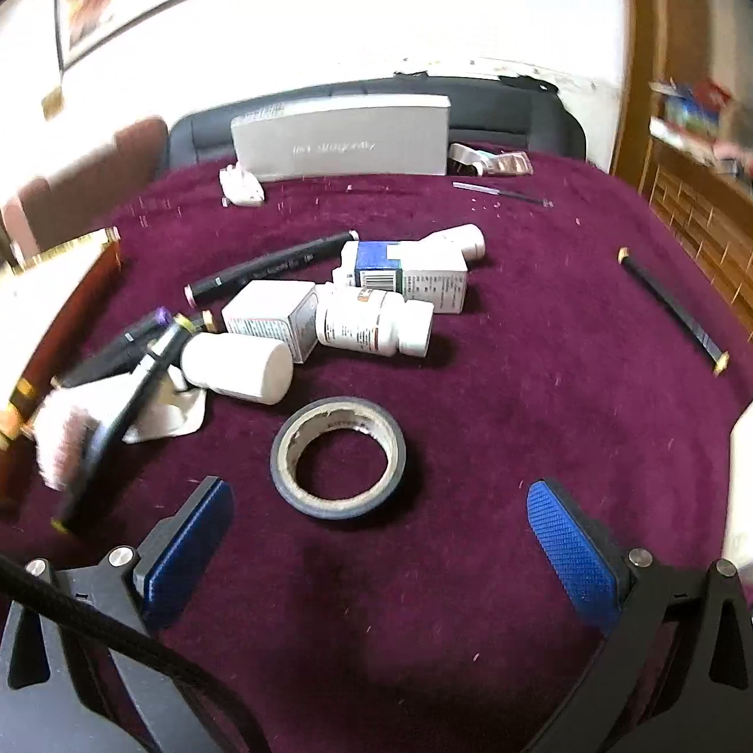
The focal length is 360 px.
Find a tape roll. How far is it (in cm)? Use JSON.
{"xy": [329, 414], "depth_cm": 16.7}
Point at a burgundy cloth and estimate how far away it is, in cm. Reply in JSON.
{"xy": [419, 626], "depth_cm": 11.5}
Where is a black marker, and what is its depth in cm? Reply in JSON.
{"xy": [229, 281], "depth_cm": 25.2}
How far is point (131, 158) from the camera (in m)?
1.108
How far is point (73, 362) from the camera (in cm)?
22.3
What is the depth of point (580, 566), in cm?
7.1
